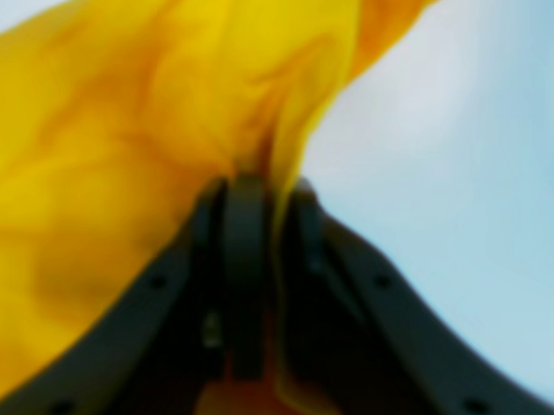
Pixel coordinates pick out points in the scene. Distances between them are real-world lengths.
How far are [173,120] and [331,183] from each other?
0.048 metres

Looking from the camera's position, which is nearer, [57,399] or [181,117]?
[57,399]

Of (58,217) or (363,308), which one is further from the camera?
(58,217)

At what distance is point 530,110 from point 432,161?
0.094 ft

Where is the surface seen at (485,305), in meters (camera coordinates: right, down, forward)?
(0.056, 0.027, 0.129)

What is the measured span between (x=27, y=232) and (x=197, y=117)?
60 millimetres

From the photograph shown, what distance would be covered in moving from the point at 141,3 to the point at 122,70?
18 millimetres

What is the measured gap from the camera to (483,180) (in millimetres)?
133

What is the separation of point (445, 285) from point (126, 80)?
0.104 meters

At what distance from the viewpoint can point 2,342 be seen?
0.138 m

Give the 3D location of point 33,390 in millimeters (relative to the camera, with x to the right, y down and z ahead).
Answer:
(-31, 24, 60)

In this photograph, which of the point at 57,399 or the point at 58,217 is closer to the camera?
the point at 57,399

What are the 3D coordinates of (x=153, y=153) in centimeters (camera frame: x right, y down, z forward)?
(-3.4, -1.5, 13.4)

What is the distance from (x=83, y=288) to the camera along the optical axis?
0.443 feet

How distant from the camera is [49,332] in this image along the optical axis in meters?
0.136

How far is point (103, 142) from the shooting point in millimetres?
136

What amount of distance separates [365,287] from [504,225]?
68 mm

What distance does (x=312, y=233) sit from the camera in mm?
96

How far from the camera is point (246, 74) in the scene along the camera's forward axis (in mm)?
123

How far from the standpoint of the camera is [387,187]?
139 mm

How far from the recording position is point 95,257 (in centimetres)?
13.4
